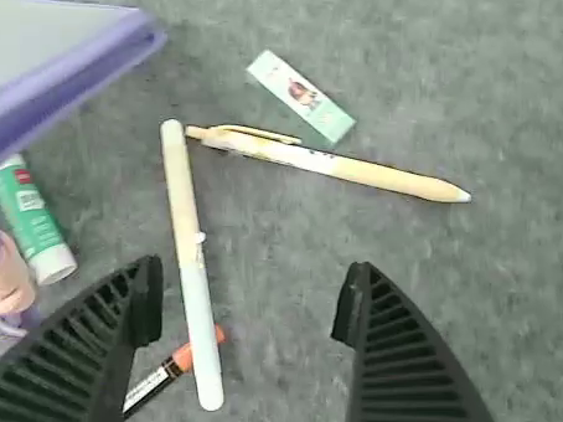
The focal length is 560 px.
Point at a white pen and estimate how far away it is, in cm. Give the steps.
Location: (254, 143)
Endpoints: (188, 126), (470, 195)
Apparent size = sqrt((470 - 188)**2 + (195 - 126)**2) = 290 px
Physical size ~ 14.3 cm
Depth = focal length * physical size / apparent size = 560 * 14.3 / 290 = 27.6 cm
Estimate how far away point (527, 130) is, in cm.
28.3
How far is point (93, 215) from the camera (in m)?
0.285
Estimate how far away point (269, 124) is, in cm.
29.2
